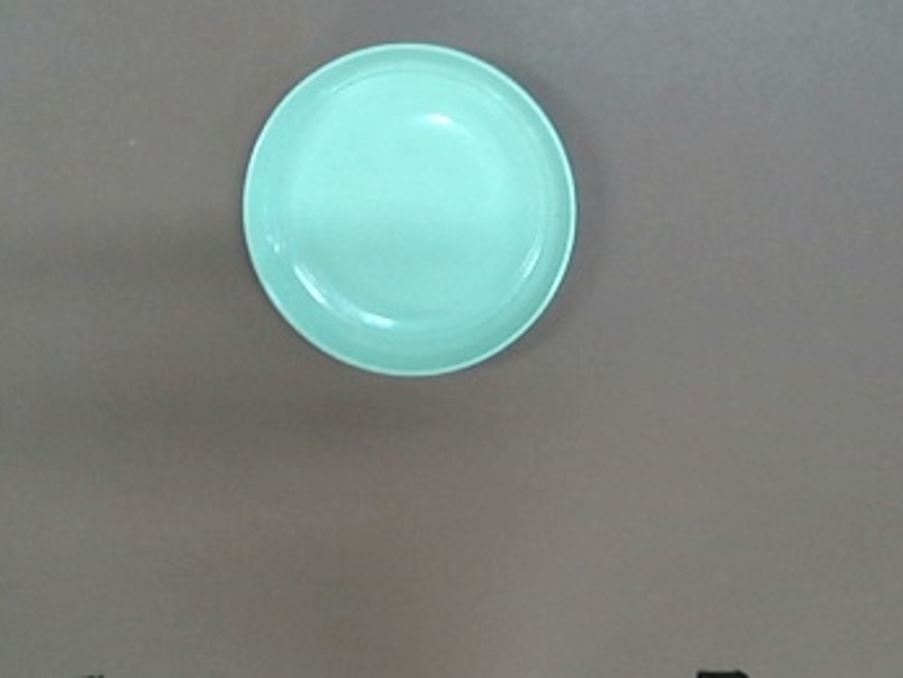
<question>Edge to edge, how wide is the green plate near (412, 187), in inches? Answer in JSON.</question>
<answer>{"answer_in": 7.8}</answer>
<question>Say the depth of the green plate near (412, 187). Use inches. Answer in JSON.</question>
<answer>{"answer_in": 24.2}</answer>
